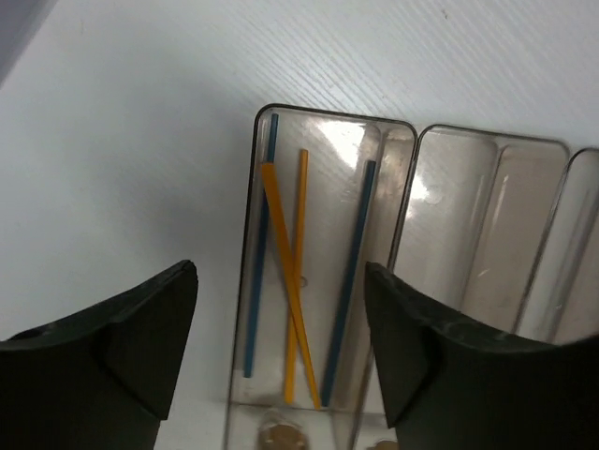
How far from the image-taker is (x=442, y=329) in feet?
0.26

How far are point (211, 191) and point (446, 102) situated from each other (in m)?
0.16

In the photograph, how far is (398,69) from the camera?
223mm

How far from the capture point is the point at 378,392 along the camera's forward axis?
0.29 meters

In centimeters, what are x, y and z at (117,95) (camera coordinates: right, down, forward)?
(-10.7, -8.2, 22.3)

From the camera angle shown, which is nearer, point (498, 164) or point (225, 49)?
point (225, 49)

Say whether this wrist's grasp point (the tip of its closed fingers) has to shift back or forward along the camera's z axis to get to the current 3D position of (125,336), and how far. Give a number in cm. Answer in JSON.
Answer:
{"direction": "back", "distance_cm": 6.1}

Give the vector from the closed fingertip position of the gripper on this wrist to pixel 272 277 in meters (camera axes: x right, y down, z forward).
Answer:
(-0.008, 0.018, 0.109)

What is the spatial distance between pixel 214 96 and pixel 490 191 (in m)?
0.19

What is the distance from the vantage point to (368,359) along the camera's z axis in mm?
275

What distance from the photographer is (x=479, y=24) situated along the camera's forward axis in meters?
0.22

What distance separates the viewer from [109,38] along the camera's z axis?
0.21m

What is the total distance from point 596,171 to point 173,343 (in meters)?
0.28

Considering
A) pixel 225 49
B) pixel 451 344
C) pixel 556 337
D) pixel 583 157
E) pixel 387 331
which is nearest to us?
pixel 451 344

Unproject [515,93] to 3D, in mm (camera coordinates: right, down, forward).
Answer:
(140, -85, 228)

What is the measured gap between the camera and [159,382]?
11.0cm

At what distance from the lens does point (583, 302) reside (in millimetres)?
269

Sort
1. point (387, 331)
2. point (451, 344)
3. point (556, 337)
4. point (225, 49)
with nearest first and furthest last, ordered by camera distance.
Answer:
point (451, 344) → point (387, 331) → point (225, 49) → point (556, 337)

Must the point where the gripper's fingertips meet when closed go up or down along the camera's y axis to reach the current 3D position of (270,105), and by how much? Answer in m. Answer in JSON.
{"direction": "up", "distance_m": 0.093}

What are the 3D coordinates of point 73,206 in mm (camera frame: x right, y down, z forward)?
(-145, -14, 242)

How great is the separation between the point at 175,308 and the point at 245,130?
13.9 cm

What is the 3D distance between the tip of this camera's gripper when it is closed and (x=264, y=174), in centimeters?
10.2

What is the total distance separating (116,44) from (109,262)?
139 millimetres

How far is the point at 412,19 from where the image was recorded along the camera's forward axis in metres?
0.21

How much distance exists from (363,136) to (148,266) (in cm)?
17.0

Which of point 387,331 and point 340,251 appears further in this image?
point 340,251
